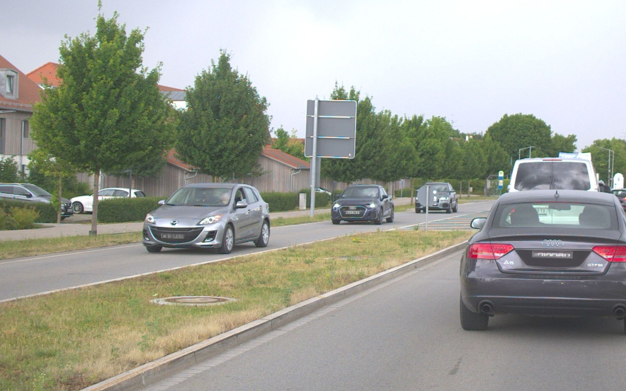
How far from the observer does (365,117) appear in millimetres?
59067

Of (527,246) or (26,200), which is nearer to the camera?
(527,246)

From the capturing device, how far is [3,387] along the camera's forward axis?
8.10 meters

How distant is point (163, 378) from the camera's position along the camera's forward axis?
8945mm

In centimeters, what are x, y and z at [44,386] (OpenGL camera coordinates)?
(-177, -125, -797)

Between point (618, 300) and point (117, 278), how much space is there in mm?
9542

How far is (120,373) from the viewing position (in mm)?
8790

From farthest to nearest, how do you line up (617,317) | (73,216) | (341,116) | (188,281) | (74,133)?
(341,116), (73,216), (74,133), (188,281), (617,317)

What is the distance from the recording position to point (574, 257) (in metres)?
10.7

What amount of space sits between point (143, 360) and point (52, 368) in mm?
752

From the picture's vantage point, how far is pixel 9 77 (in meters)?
75.4

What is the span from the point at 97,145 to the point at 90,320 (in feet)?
83.5

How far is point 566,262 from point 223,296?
5.64 meters

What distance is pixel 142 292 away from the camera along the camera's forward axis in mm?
15186

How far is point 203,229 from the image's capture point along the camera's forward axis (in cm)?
2446

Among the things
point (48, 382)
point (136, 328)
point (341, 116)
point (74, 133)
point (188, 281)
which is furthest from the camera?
point (341, 116)

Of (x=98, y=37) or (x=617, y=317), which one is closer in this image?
(x=617, y=317)

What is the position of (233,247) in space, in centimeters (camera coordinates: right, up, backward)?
(-162, -106, -2469)

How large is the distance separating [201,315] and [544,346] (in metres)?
3.62

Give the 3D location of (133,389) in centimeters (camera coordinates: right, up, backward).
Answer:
(-124, -134, -835)

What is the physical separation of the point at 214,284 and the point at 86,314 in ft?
12.2

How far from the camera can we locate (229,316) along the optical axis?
1234cm
